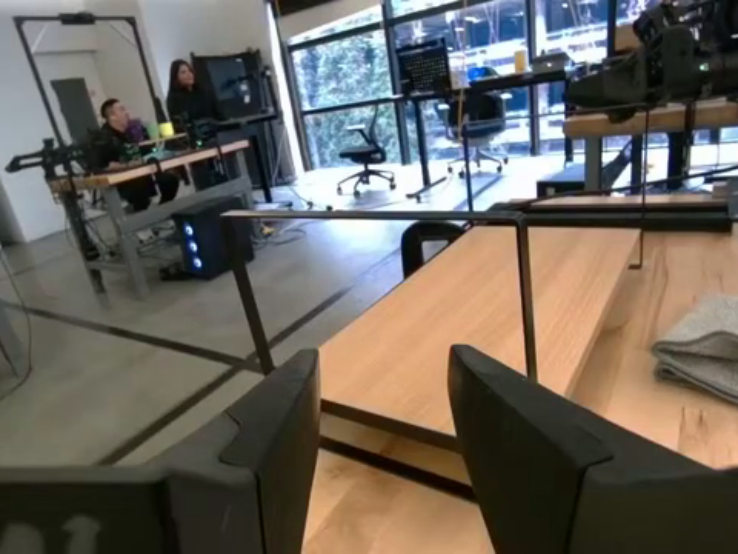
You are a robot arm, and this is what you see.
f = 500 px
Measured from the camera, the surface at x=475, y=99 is 428.0 cm away.
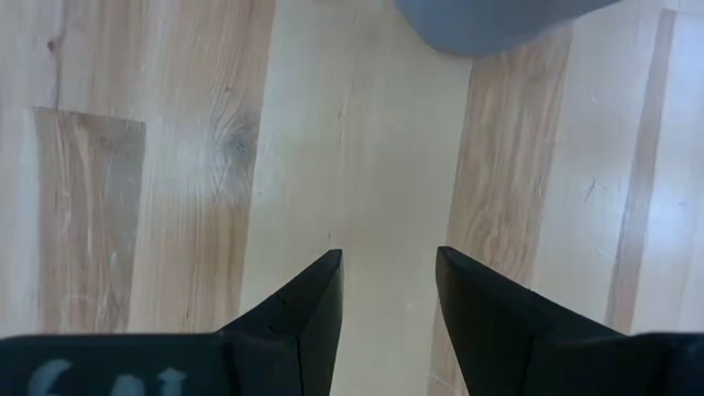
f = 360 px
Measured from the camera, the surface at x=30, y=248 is 13.8 cm away.
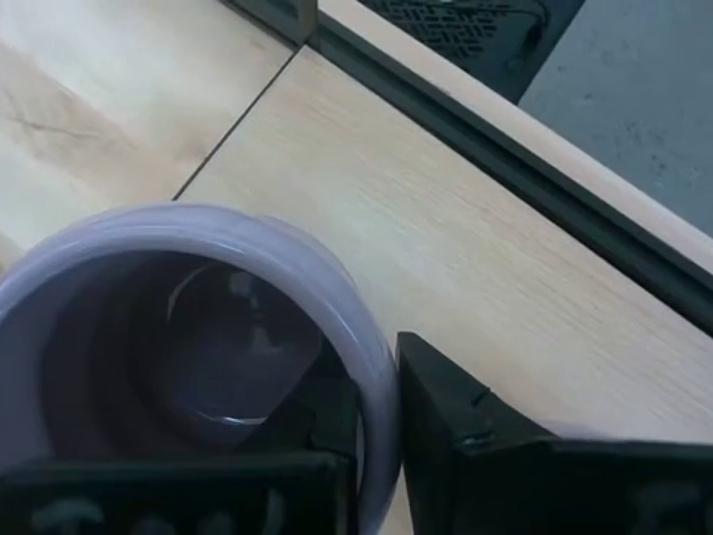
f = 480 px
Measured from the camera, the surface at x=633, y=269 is 24.0 cm away.
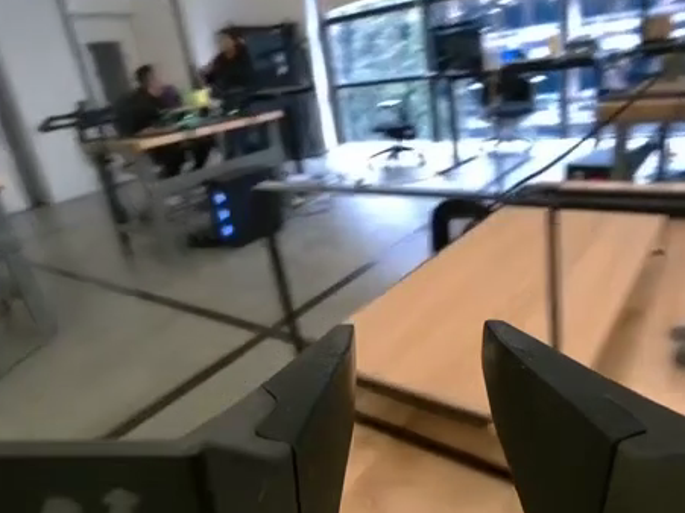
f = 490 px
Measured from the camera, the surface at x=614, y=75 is 346.0 cm away.
